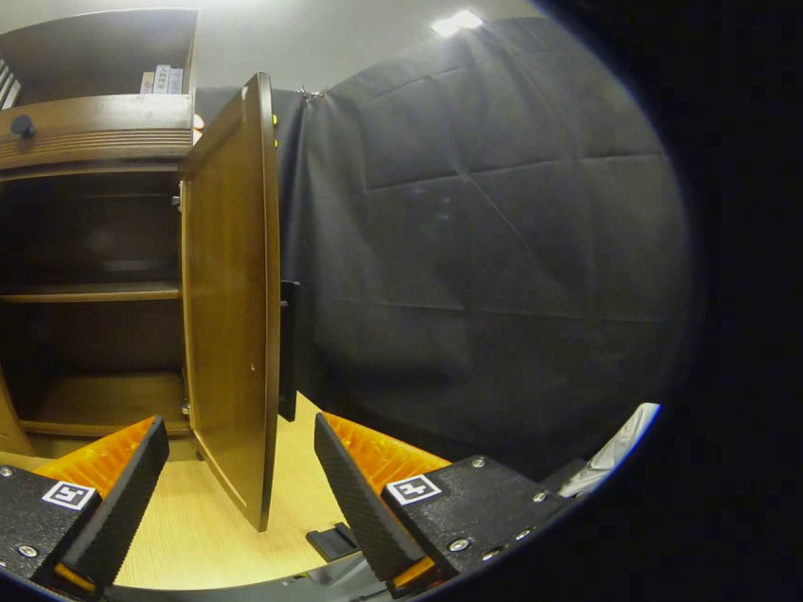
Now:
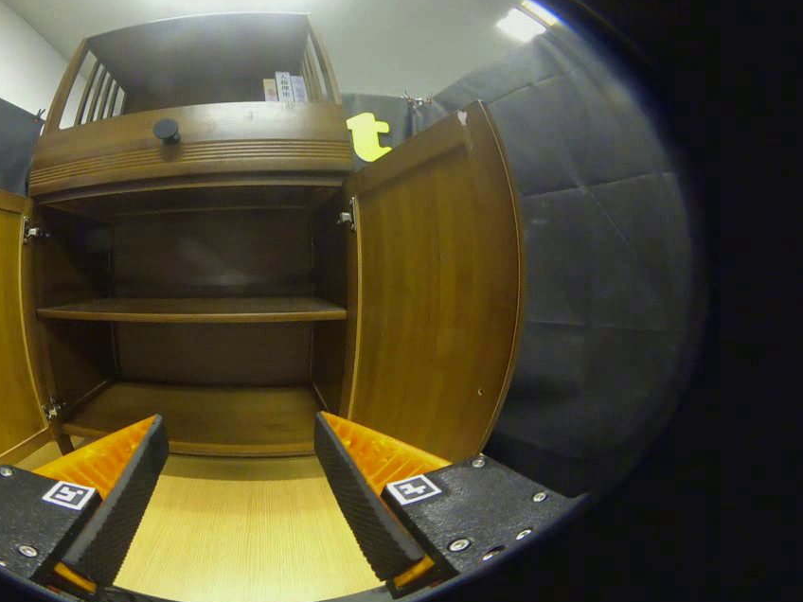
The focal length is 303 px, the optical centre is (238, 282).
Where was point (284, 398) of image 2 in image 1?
[157, 381]
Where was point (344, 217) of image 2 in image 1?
[175, 200]
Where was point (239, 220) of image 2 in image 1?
[101, 209]
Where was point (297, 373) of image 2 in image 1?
[164, 359]
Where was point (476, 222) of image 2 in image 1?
[243, 194]
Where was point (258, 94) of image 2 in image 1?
[135, 86]
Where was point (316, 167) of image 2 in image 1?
[151, 155]
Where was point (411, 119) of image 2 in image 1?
[302, 112]
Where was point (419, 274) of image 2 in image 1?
[213, 251]
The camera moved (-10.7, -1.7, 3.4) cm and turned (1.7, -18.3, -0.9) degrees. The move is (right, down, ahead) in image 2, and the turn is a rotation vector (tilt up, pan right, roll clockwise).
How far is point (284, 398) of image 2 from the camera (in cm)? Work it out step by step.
In image 1: (157, 381)
Lens distortion: too large to triangulate
Estimated depth ~ 67.8 cm
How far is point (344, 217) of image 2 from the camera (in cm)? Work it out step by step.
In image 1: (175, 200)
Lens distortion: too large to triangulate
Estimated depth ~ 41.6 cm
